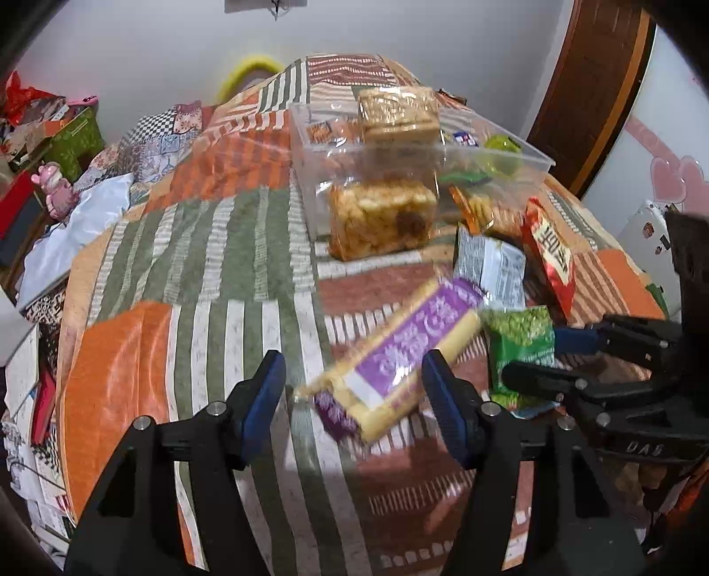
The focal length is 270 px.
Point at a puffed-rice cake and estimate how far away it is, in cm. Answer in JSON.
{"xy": [381, 217], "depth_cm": 17.7}
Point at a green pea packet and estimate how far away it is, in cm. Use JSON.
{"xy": [519, 350], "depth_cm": 13.8}
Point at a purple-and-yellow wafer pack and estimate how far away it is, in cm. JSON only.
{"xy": [399, 350], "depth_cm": 13.4}
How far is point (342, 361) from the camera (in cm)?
13.7
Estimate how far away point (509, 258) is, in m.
0.179
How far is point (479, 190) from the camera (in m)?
0.220
